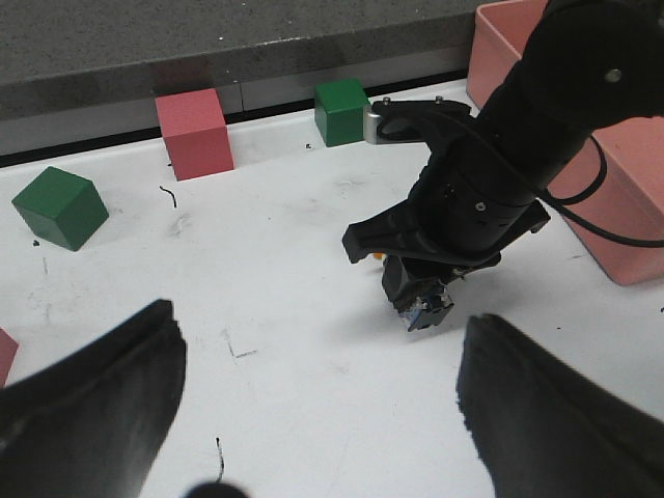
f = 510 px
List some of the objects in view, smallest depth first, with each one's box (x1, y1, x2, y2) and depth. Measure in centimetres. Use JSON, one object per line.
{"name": "pink box", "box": [0, 329, 18, 387], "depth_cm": 38.7}
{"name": "pink box", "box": [468, 0, 664, 285], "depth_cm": 40.1}
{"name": "green cube", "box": [12, 167, 109, 251], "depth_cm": 42.7}
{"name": "pink box", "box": [156, 89, 233, 181], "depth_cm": 47.7}
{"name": "green cube", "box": [314, 79, 369, 146], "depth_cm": 51.7}

